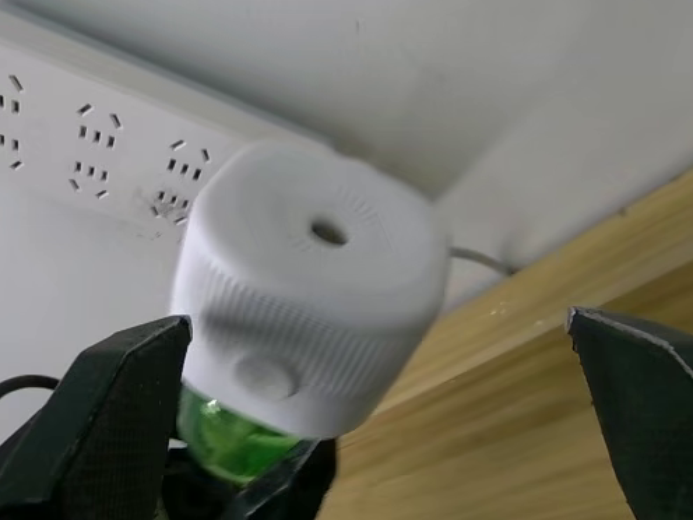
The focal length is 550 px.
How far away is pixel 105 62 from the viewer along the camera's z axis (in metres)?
0.217

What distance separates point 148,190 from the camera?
262 millimetres

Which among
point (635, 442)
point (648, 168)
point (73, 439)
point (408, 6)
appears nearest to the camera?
point (73, 439)

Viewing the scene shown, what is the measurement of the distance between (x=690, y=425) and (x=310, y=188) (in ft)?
0.279

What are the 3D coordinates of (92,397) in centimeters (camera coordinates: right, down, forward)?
(-3.1, 1.7, 6.6)

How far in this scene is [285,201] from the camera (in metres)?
0.117

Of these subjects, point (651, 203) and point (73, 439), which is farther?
point (651, 203)

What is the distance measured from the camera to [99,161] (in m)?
0.247

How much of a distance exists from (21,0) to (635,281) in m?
0.336

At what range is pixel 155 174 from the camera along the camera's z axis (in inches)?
9.96

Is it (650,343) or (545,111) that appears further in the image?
(545,111)

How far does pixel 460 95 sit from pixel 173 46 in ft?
0.448

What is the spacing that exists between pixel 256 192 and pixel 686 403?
84 millimetres

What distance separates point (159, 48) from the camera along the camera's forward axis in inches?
9.54

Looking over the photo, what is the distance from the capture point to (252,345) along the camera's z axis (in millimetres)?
104

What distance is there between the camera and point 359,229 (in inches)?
4.67

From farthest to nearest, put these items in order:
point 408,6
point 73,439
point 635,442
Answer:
point 408,6 > point 635,442 > point 73,439

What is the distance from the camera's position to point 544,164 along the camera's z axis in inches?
12.24

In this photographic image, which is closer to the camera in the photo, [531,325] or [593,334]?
[593,334]

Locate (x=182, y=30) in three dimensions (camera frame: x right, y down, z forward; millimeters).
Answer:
(-71, -100, 237)

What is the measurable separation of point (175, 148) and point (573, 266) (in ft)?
0.834

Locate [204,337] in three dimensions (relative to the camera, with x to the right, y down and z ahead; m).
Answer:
(-0.028, 0.016, 0.106)
